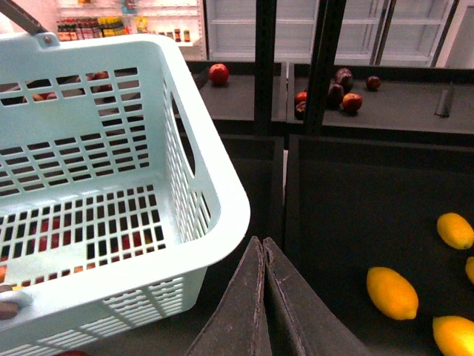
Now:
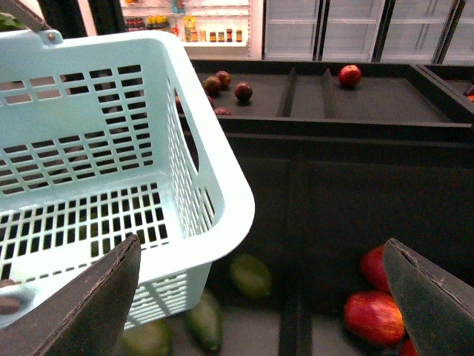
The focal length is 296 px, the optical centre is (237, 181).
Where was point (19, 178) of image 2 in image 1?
[15, 180]
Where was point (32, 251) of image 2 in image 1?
[27, 253]
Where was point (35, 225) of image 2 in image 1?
[30, 226]
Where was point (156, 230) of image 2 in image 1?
[152, 232]
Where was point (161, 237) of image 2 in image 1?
[157, 239]
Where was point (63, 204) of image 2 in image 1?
[59, 206]
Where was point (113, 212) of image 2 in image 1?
[109, 214]
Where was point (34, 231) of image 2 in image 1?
[29, 233]
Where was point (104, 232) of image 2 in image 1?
[100, 234]
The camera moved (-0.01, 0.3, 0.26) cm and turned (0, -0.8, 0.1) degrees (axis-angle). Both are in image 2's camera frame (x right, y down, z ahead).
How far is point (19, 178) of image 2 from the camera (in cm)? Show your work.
Same point in image 1: (15, 180)
Lens distortion: small
With the camera's turn undone = (15, 180) rotated by (0, 0.8, -0.1) degrees = (21, 180)
Shift in x = 21 - 19 = 2 px, too small to triangulate
Estimated depth ≈ 36.5 cm
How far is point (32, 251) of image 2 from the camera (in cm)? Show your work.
Same point in image 1: (27, 253)
Lens distortion: small
With the camera's turn undone = (27, 253) rotated by (0, 0.8, -0.1) degrees = (33, 253)
Shift in y = 253 - 251 = 2 px, too small to triangulate
Estimated depth ≈ 35.6 cm
